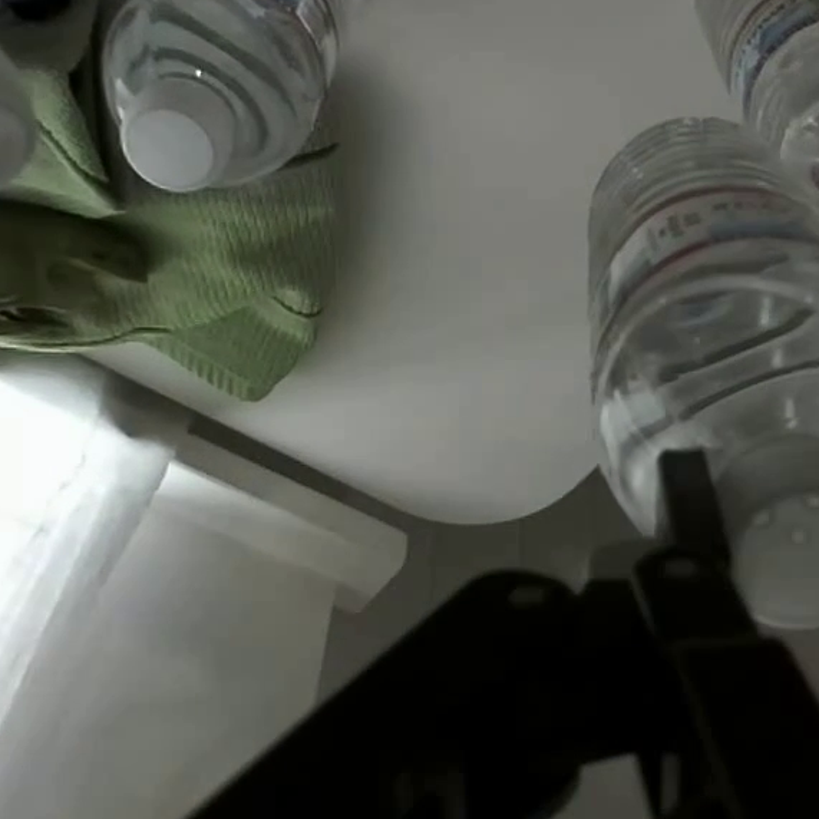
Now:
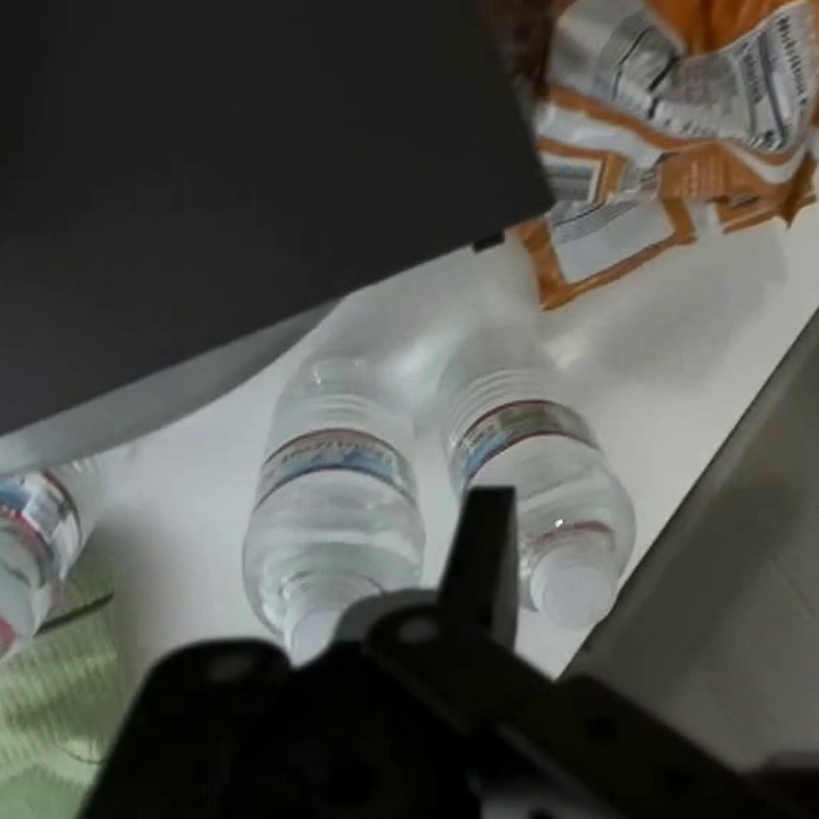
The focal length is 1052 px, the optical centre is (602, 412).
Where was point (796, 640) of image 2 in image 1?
out of view
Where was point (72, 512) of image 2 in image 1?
[333, 30]
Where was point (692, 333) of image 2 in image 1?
out of view
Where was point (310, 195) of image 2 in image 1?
out of view
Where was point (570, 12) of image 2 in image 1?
out of view
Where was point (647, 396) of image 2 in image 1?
out of view
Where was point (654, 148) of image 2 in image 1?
out of view
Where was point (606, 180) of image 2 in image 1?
out of view
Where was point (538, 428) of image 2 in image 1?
out of view
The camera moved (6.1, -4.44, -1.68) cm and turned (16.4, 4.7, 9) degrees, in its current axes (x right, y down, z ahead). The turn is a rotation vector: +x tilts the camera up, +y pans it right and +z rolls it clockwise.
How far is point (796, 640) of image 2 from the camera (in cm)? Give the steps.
In image 1: out of view, so can't triangulate
Depth by eye ≈ 110.5 cm
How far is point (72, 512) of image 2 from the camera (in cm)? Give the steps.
In image 1: (333, 30)
Lens distortion: small
Without the rotation = (333, 30) rotated by (-16.4, -4.7, -9) degrees = (224, 391)
Disparity in x = 224 − 72 = 152 px
Pixels from centre = 224 − 602 = -378 px
Depth = (focal length × move right − pixels from centre × move ahead) ÷ disparity = (1052 × 6.1 − (-378) × (-1.68)) ÷ 152 = (6417.2 − 635.04) ÷ 152 = 5782.16 ÷ 152 = 38.0 cm
